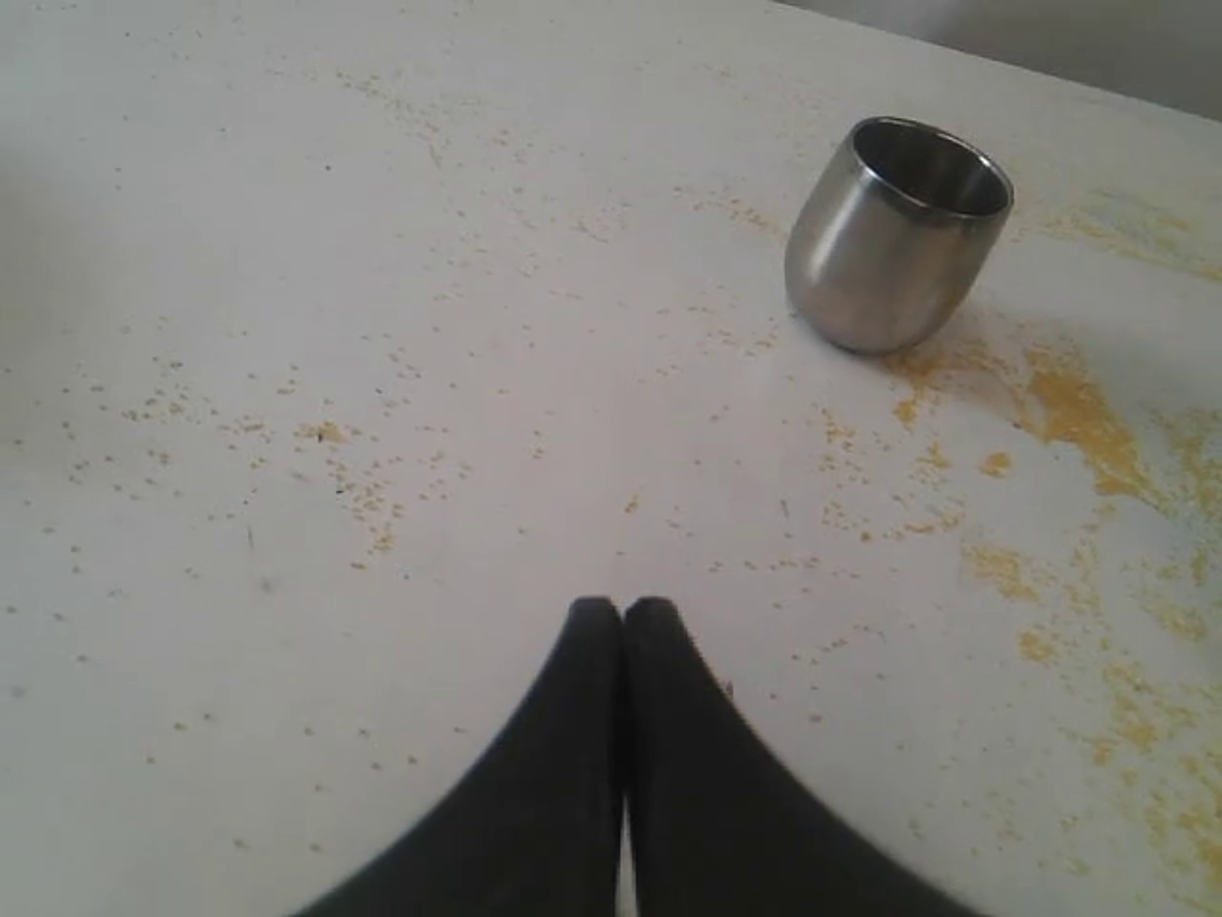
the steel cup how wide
6.9 centimetres

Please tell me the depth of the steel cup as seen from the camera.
33.6 centimetres

